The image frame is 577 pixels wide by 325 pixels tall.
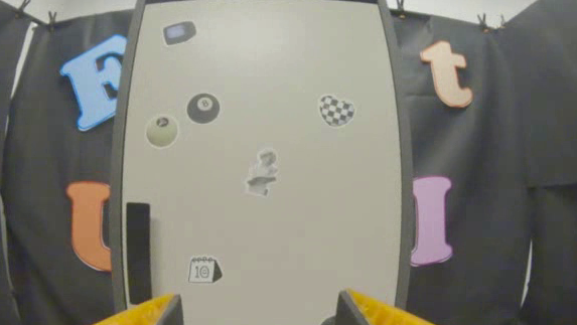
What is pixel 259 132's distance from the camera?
0.445 meters

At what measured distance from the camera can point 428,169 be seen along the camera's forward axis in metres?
1.108

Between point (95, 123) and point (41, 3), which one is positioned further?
point (41, 3)

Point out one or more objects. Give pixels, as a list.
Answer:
- closed shoe cabinet door (262, 205)

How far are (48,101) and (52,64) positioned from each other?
0.576 ft

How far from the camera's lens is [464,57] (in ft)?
3.875

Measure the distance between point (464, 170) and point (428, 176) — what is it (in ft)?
0.519

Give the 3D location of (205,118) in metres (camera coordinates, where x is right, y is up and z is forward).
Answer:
(-0.114, 0.072, 0.446)

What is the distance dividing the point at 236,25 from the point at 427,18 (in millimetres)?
1109

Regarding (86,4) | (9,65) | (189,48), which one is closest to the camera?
(189,48)

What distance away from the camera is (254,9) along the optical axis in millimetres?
481

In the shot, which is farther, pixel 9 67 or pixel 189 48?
pixel 9 67

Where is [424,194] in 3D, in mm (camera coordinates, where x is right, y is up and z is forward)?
(479, -123, 1085)

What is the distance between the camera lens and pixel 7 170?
84.8 cm

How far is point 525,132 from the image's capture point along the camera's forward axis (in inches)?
39.21

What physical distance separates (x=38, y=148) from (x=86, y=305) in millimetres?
636

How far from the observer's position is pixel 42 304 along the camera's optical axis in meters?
0.805

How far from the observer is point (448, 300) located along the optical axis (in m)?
1.038
